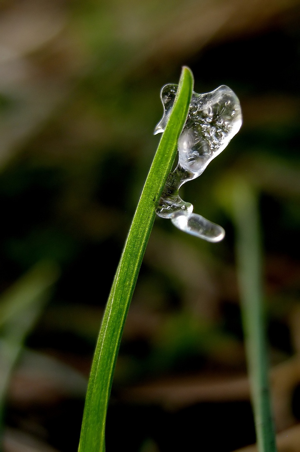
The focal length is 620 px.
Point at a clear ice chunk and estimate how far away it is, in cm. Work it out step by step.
Pixel: (197, 152)
Endpoints: (182, 229), (208, 92)
Apparent size = sqrt((208 - 182)^2 + (229 - 92)^2) = 139 px
True size: about 2.0 cm
Distance from the camera = focal length * true size / apparent size = 620 * 2.0 / 139 = 8.9 cm
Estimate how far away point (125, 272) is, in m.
0.079
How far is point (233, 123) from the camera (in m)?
0.088
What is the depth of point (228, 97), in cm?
8.9
